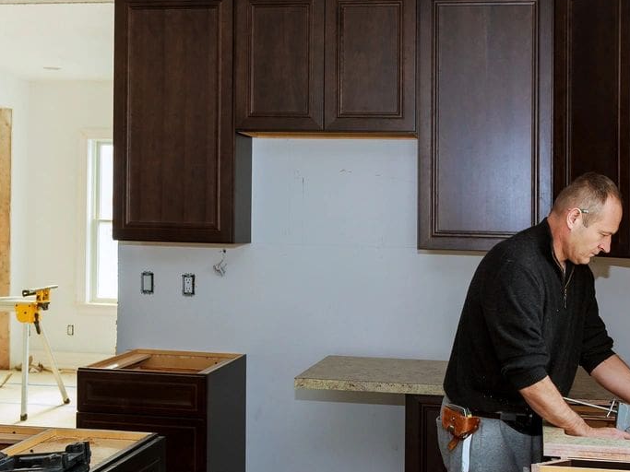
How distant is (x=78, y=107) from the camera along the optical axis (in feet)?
28.2

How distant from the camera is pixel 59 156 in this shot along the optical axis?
8584mm

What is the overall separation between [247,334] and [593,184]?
6.56ft

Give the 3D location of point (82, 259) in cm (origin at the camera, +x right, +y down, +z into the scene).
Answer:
(-215, 22, 847)

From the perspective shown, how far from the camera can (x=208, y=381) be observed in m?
3.61

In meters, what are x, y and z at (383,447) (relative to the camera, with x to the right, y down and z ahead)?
(0.30, 0.92, 3.95)

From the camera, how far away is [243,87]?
3.69 meters

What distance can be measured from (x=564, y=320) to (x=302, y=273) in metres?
1.57

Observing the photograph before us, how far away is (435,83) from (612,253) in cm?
96

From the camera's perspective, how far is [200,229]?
148 inches

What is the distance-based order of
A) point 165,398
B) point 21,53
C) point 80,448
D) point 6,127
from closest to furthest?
point 80,448
point 165,398
point 21,53
point 6,127

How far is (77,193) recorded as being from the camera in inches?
335

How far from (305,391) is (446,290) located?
2.50ft

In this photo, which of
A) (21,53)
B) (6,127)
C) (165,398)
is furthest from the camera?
(6,127)

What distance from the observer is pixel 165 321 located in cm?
416

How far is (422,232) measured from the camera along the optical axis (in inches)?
141

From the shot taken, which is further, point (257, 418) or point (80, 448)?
point (257, 418)

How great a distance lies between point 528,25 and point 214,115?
1302 mm

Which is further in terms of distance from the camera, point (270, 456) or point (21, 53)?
point (21, 53)

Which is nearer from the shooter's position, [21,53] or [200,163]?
[200,163]

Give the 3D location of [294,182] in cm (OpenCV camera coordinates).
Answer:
(-9, -24, 401)

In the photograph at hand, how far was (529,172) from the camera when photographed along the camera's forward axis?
11.3 ft

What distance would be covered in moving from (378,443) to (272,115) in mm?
1489
